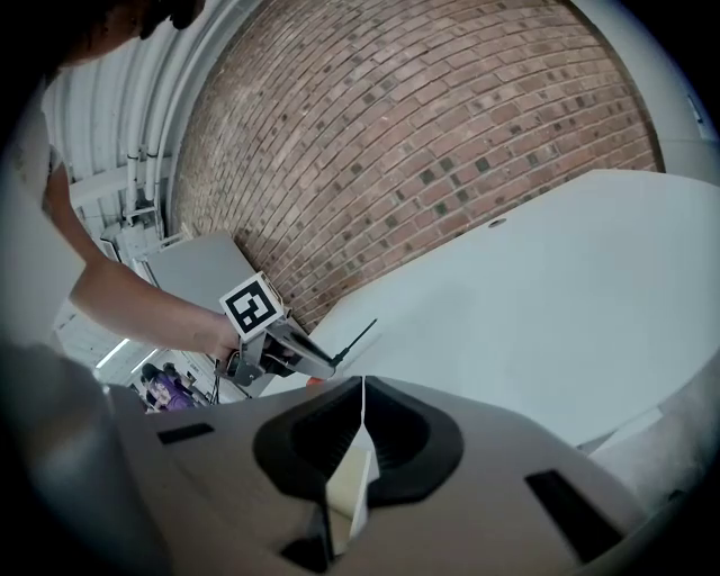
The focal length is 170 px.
### For point (456,179) and point (387,329), how much farther from the camera is the first in centimeters? Digits only.
10.3

### How much more depth does point (397,174) have than point (483,383) in centimeters? Digits only.
37.2

### please estimate depth for point (316,147)
In centimeters, please. Digits only.
54.1

### Compare the depth of point (368,250) and point (453,226); which is closer to the camera?
point (453,226)

### how far is it point (483,383) to point (456,179)
In centimeters, please. Digits only.
59.2

